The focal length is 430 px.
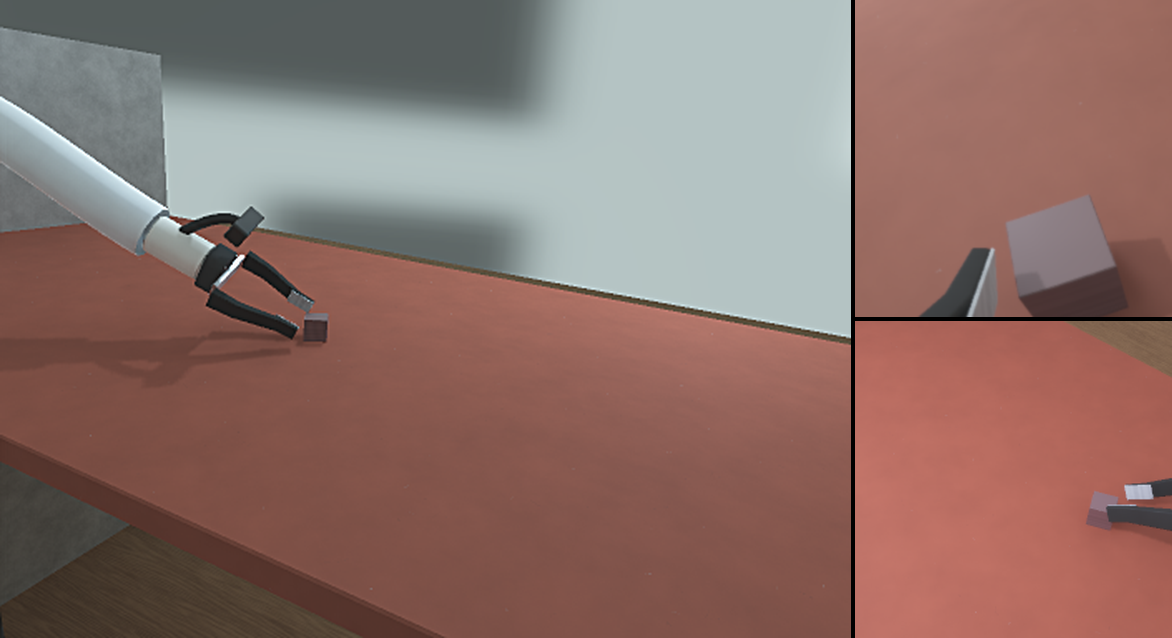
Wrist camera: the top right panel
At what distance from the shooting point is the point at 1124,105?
0.224 meters

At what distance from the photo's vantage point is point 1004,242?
185 mm

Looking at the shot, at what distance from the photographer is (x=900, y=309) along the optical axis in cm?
17.7

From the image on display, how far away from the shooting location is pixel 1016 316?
15.8 centimetres

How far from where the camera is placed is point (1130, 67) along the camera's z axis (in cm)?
24.7

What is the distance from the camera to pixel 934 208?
216 millimetres

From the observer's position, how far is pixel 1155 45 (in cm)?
25.6

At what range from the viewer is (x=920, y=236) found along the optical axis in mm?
205
